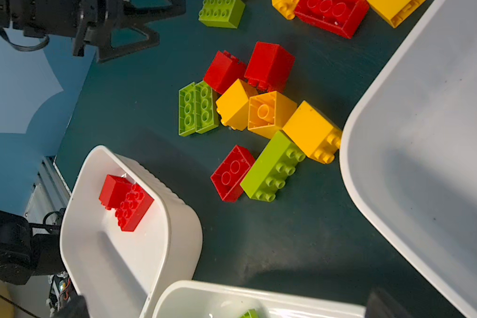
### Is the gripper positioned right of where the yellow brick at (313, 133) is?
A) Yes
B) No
B) No

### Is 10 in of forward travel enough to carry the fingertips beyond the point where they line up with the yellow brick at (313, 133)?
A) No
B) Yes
B) Yes

